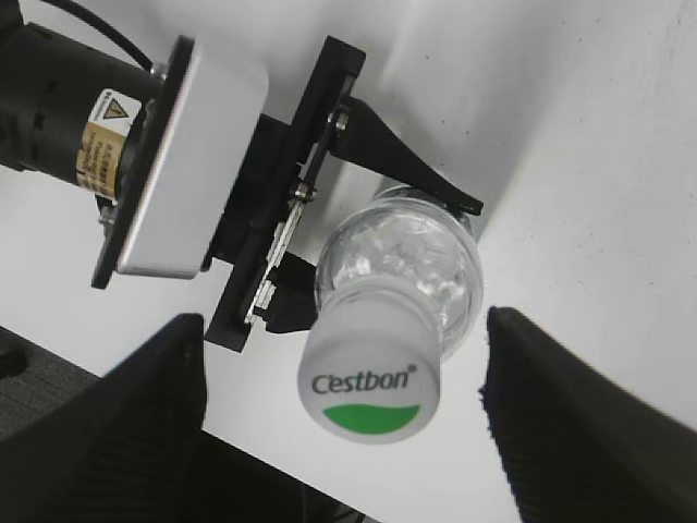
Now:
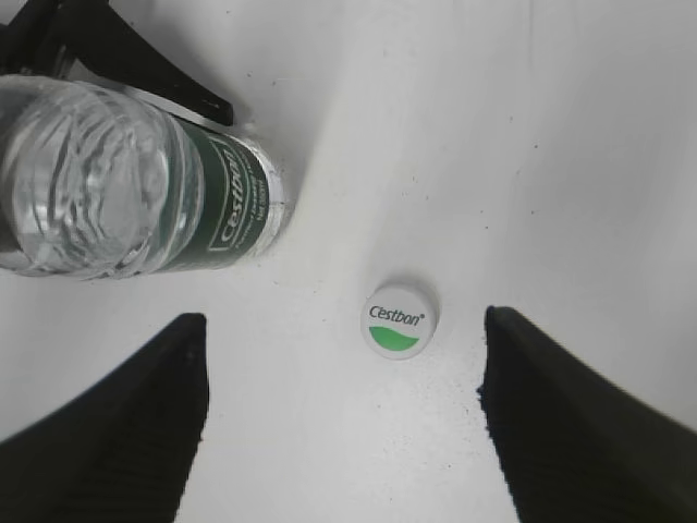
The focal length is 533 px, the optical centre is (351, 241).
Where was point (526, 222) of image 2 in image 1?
[681, 291]
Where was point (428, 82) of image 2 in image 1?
[616, 161]
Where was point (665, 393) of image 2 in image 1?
out of view
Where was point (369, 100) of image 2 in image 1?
[556, 169]
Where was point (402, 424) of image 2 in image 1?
hidden
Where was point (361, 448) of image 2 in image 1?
hidden
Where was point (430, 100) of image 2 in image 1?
[615, 177]
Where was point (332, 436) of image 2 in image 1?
[480, 429]
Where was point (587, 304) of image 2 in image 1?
out of view
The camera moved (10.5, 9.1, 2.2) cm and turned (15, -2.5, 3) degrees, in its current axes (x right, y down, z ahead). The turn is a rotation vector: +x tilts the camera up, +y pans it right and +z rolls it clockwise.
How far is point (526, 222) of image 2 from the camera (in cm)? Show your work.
Match in image 1: (681, 291)
Lens distortion: small
With the camera's turn undone = (681, 291) rotated by (-15, 2.5, -3) degrees = (741, 422)
Parallax in x = 741 - 526 = 215 px
Pixels from centre = 741 - 351 = 390 px
Depth = (focal length * move right - pixels from centre * move ahead) / parallax = (533 * 10.5 - 390 * 2.2) / 215 = (5596.5 - 858) / 215 = 4738.5 / 215 = 22.0 cm
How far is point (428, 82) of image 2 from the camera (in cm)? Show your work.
Match in image 1: (616, 161)
Lens distortion: small
With the camera's turn undone = (616, 161) rotated by (-15, 2.5, -3) degrees = (642, 287)
Parallax in x = 642 - 428 = 214 px
Pixels from centre = 642 - 351 = 291 px
Depth = (focal length * move right - pixels from centre * move ahead) / parallax = (533 * 10.5 - 291 * 2.2) / 214 = (5596.5 - 640.2) / 214 = 4956.3 / 214 = 23.2 cm
